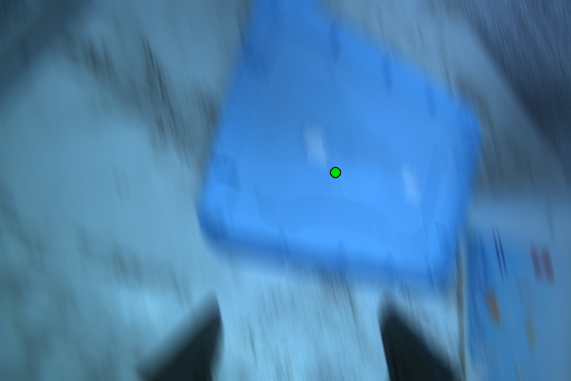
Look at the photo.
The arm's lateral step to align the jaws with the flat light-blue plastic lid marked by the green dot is 4 cm to the right.
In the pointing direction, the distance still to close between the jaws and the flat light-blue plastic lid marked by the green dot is 17 cm.
